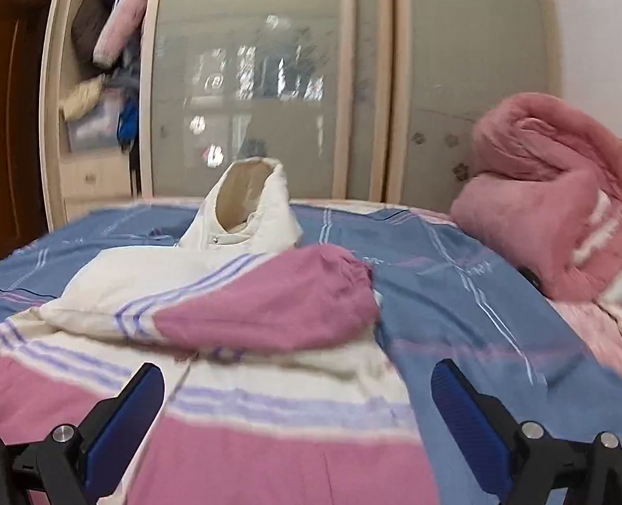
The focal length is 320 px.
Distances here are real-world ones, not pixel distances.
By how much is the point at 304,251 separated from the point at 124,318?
23.6cm

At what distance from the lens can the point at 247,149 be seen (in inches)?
45.71

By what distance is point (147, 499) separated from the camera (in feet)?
0.549

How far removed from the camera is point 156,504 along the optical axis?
0.541ft

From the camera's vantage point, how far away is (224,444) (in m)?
0.225

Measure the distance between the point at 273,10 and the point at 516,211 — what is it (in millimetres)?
1075

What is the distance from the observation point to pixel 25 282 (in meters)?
0.438

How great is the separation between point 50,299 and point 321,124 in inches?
40.66

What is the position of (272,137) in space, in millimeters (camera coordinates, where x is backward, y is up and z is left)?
(-1150, 433, 143)

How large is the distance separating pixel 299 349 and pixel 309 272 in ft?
0.343

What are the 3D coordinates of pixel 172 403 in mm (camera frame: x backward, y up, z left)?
(-262, -143, 132)

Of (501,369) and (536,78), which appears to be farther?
(536,78)

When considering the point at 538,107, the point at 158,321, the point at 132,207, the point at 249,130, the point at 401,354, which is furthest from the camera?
the point at 249,130

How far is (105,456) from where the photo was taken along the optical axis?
5.7cm

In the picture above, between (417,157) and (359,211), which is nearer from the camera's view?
(359,211)

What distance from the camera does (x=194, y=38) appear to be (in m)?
0.979

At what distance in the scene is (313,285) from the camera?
37.2cm

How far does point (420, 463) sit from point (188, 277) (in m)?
0.345

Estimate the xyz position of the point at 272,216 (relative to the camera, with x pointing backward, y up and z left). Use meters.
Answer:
(-0.597, 0.068, 0.072)

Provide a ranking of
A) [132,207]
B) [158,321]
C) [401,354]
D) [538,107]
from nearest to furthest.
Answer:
[158,321] < [401,354] < [538,107] < [132,207]

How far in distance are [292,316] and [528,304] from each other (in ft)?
1.517

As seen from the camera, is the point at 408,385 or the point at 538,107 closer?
the point at 408,385

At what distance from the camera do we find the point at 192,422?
0.243 m
